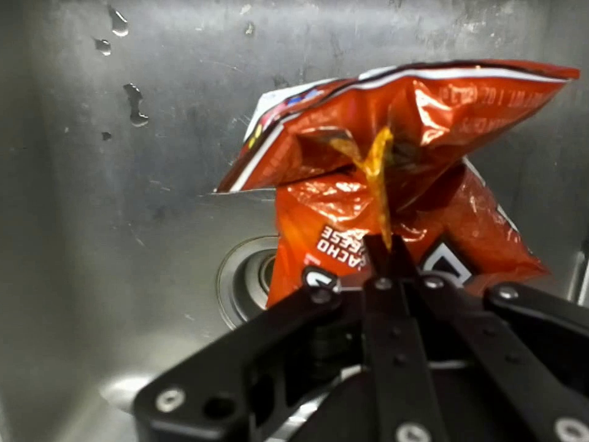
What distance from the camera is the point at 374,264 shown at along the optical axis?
13.7 centimetres

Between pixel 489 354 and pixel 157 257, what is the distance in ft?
1.16

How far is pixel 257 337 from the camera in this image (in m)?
0.10

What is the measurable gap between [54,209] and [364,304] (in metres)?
0.34

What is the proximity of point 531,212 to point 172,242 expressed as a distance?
290 millimetres

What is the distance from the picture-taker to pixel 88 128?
36.5 cm

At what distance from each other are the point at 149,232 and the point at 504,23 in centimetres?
31.7

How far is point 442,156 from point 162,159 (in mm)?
275

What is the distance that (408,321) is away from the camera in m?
0.10

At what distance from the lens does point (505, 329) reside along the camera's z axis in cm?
9.6

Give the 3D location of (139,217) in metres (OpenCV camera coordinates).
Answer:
(-0.134, -0.004, 0.391)

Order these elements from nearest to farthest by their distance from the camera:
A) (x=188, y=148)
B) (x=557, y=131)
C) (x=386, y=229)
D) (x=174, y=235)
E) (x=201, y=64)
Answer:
(x=386, y=229), (x=557, y=131), (x=201, y=64), (x=188, y=148), (x=174, y=235)

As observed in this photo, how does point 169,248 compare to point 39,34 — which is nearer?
point 39,34

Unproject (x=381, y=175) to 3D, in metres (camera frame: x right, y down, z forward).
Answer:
(0.028, -0.014, 0.141)

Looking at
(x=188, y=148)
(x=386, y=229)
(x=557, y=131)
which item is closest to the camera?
(x=386, y=229)

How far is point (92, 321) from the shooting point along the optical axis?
42.3 centimetres

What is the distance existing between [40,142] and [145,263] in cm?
13.1

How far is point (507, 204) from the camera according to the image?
326mm

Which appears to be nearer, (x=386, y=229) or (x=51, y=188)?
(x=386, y=229)

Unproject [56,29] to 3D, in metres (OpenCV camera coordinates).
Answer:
(-0.179, -0.144, 0.338)

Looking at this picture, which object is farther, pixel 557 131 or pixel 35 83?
pixel 35 83

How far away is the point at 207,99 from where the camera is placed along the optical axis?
1.123 ft

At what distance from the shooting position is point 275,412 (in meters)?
0.11
